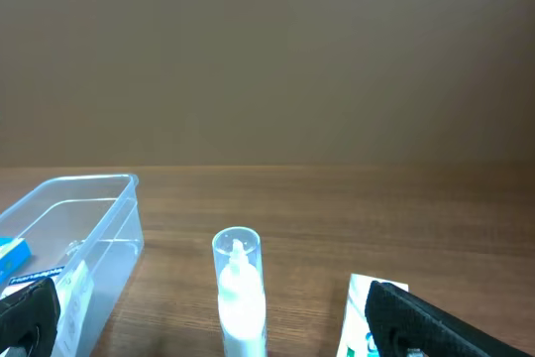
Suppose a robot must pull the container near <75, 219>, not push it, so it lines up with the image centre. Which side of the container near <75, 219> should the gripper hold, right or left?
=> right
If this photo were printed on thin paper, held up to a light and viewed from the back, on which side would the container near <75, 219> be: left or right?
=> right
